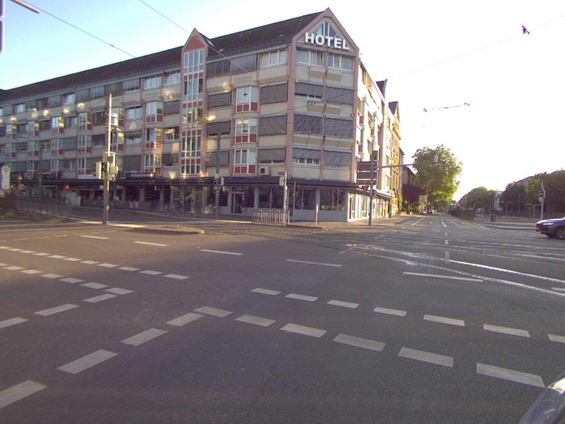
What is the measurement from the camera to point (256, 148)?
35.6 m

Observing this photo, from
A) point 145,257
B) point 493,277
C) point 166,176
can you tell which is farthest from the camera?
point 166,176

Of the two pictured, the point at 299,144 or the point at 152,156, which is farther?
the point at 152,156

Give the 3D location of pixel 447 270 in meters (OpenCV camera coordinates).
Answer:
(3.76, 1.28, 8.31)

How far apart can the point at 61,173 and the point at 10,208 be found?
104 ft

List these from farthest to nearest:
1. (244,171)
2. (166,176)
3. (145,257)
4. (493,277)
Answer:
(166,176)
(244,171)
(145,257)
(493,277)

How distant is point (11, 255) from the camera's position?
29.2 ft

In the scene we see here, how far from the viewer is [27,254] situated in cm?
913

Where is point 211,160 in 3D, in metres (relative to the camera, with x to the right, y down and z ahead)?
(-7.61, -5.32, 38.06)

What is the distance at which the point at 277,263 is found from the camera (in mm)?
8758

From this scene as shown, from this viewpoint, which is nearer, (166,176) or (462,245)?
(462,245)

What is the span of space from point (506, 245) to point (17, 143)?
6829 centimetres

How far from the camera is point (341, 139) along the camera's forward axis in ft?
113

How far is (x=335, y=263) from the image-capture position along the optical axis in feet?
28.6

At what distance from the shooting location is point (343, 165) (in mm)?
35208

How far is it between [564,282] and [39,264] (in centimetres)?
1102

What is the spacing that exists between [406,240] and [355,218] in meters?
23.7

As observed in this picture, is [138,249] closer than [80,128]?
Yes

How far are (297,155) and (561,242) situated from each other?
21.3m

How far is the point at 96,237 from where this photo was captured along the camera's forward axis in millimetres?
12895

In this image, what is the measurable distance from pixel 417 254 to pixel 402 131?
60786 millimetres

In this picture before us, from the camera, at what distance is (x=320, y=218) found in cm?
3518

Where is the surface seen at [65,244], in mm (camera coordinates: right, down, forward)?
(-6711, 965, 10880)
